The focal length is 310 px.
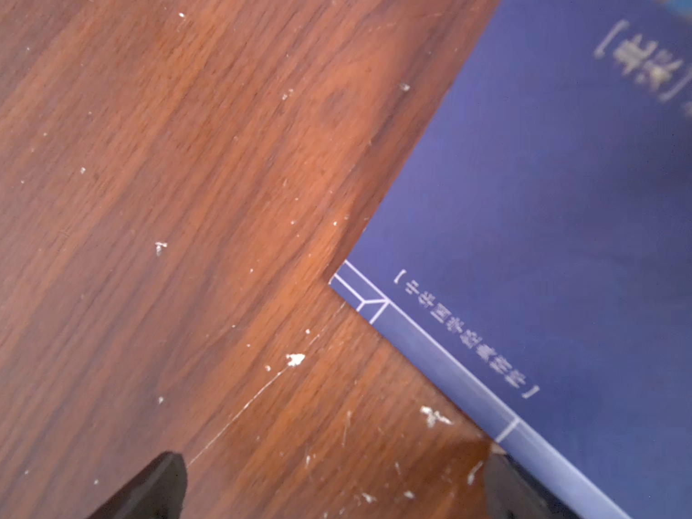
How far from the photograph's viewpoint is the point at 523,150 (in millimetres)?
88

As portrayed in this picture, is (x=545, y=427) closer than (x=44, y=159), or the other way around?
(x=545, y=427)

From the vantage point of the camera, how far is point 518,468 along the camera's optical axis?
86mm

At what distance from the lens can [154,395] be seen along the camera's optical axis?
108mm

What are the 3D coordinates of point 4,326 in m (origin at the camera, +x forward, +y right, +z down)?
(0.119, -0.140, 0.026)

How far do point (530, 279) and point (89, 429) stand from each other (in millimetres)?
160

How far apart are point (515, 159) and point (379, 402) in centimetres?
7.9

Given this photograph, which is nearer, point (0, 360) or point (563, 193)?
point (563, 193)

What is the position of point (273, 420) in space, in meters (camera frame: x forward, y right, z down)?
(0.102, -0.025, 0.052)

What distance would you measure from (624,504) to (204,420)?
0.424ft

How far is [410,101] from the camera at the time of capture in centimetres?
10.9

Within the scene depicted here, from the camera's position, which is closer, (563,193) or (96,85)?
(563,193)

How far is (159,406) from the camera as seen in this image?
4.21 inches

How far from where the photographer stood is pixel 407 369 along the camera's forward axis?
3.89 inches

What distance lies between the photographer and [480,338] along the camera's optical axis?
0.093 metres

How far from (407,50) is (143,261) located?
0.120m

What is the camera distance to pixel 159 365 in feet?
0.357

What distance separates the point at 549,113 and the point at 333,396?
99mm

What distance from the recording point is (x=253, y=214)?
0.112 metres

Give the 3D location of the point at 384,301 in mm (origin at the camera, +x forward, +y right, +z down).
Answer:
(100, 12, 13)

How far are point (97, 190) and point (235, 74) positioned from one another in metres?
0.070
